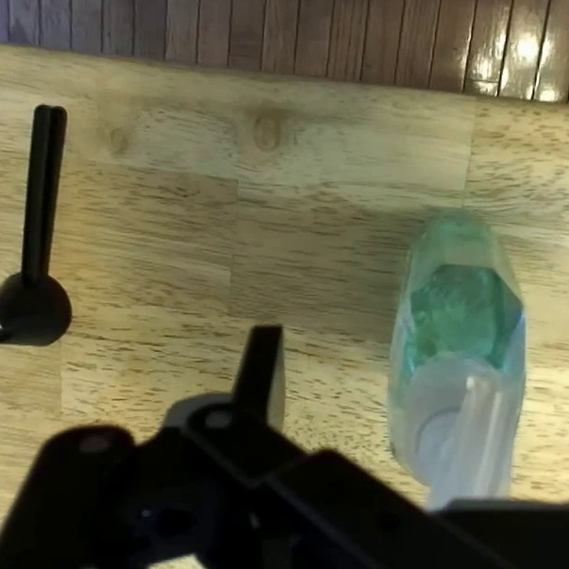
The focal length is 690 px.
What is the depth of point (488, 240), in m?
0.242
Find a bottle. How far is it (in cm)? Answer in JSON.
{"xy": [460, 318], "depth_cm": 18.5}
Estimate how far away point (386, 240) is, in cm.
30.1
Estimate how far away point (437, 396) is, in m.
0.173
